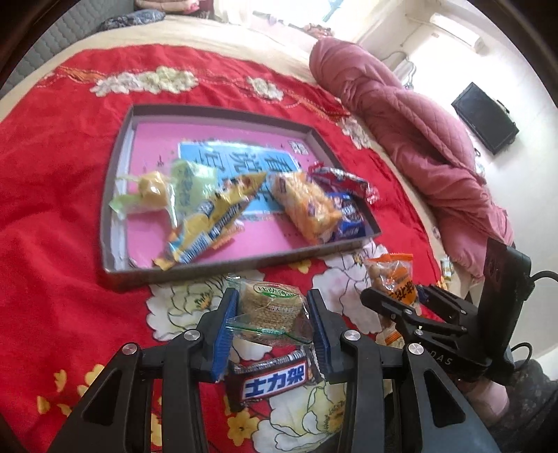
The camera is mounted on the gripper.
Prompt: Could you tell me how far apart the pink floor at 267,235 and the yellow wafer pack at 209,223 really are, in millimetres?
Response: 74 millimetres

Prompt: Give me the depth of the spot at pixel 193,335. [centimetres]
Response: 7.4 centimetres

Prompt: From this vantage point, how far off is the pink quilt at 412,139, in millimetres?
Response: 580 millimetres

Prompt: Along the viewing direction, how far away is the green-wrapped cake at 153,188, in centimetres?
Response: 15.2 centimetres

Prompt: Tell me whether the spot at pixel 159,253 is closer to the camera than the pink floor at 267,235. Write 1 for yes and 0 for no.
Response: 1

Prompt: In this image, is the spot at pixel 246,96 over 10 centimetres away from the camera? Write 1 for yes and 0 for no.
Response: 1

